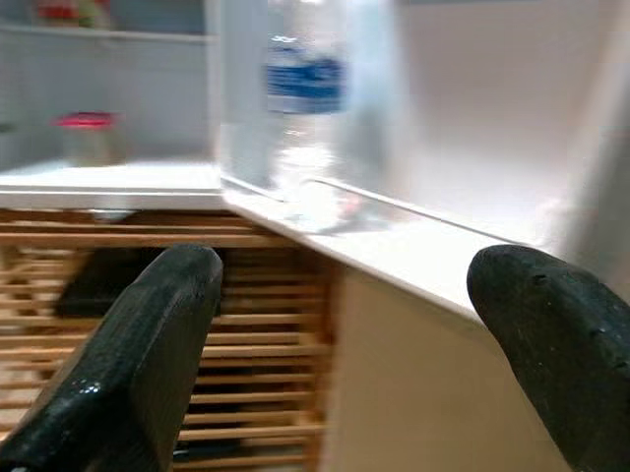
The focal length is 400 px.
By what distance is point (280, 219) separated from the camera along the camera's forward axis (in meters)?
0.356

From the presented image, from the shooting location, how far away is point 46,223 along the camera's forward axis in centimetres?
48.0

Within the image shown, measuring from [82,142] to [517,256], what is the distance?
0.576 meters

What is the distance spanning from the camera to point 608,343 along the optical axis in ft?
0.199

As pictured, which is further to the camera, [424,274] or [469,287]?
[424,274]

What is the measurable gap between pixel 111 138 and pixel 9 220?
6.42 inches

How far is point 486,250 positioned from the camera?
96 millimetres

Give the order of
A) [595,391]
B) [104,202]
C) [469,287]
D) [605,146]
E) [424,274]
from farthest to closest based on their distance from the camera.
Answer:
[104,202] > [424,274] > [605,146] > [469,287] > [595,391]

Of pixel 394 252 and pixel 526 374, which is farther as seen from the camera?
pixel 394 252

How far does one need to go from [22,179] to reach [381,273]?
1.622 feet

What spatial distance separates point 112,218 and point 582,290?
1.708 ft

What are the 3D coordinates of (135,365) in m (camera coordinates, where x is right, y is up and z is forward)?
(-0.026, -0.020, 0.058)

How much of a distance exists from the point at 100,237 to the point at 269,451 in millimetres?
632

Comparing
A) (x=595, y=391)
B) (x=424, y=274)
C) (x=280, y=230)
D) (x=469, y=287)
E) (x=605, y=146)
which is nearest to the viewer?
(x=595, y=391)

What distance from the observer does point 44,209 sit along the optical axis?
0.498 m

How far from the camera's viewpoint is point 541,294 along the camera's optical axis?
2.89 inches

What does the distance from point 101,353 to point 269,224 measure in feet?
1.007

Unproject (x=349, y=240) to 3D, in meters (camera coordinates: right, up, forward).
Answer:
(0.028, -0.007, 0.319)

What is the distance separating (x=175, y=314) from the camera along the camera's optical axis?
0.229 feet

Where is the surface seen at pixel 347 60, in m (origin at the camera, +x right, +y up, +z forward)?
(0.027, 0.138, 0.318)

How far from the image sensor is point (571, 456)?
0.234 feet

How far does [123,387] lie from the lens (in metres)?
0.056
